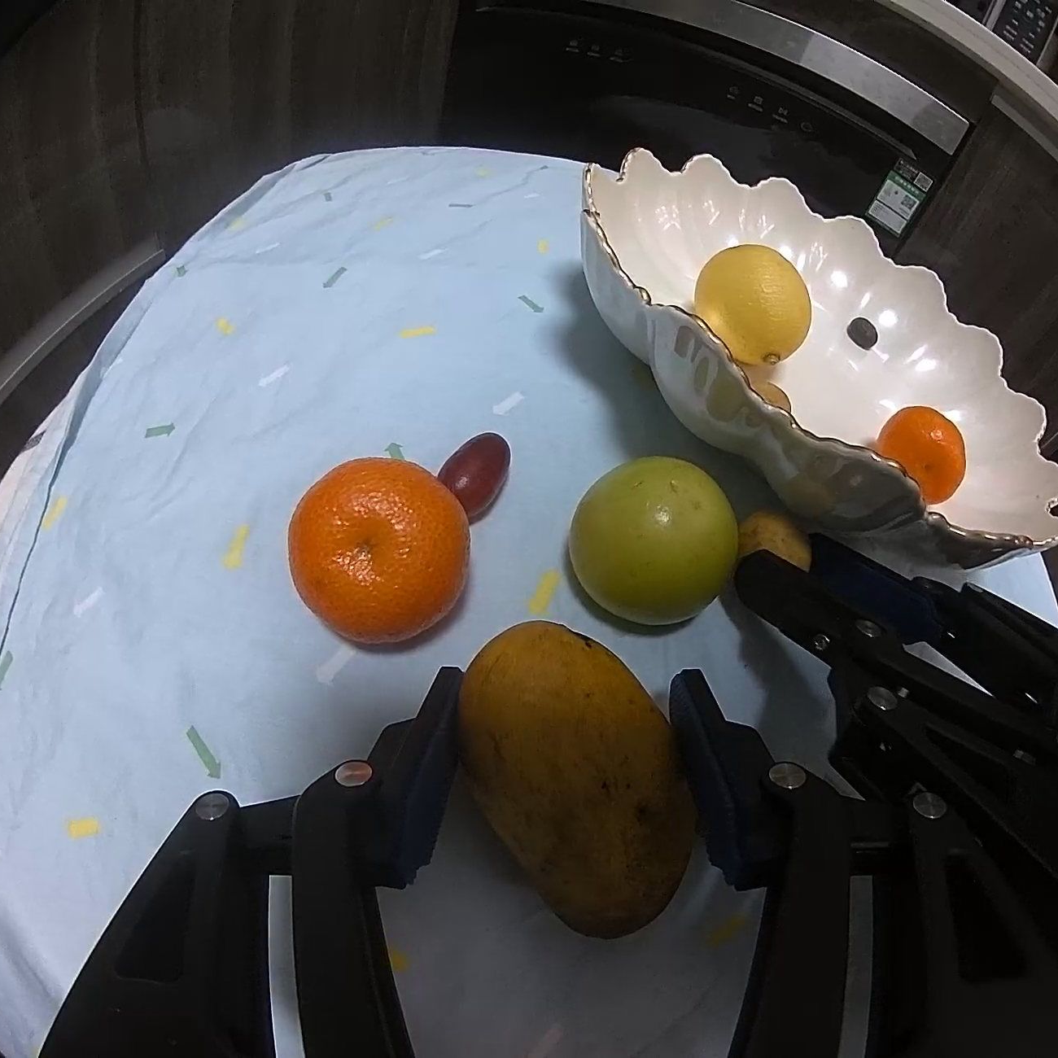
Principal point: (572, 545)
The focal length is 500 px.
### Where would the mango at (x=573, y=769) be in the camera's coordinate system (x right, y down, z forward)? Give x, y, z in millimetres.
[1, 41, 89]

### Where would the green apple be in the camera's coordinate system (x right, y down, z forward)? Give x, y, z in millimetres.
[21, -6, 121]

